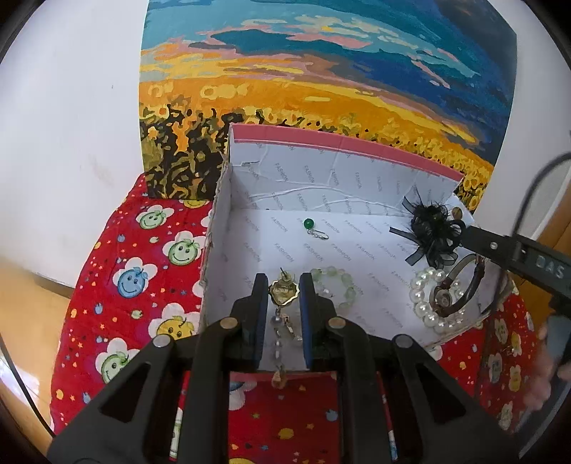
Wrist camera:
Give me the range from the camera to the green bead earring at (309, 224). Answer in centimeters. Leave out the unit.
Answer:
20.6
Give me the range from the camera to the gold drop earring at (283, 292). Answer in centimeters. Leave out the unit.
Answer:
12.2
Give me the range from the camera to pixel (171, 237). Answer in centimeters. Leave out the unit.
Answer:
18.0
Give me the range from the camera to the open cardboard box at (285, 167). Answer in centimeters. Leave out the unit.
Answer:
19.1
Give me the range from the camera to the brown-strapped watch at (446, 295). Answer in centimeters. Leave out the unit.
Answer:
15.9
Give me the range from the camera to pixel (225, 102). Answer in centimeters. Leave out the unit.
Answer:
16.7
